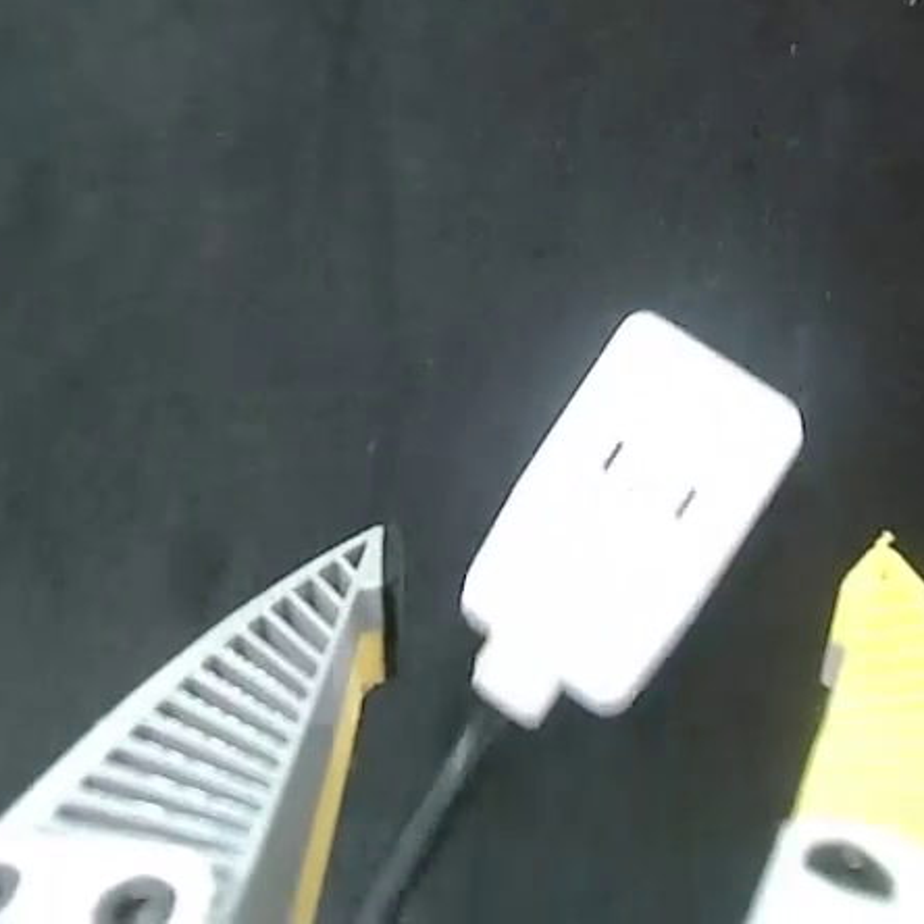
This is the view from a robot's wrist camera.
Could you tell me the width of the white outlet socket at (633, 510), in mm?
My estimate is 31 millimetres.
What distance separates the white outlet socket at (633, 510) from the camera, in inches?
I'd estimate 5.3 inches.
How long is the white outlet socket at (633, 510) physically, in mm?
Maybe 61 millimetres.
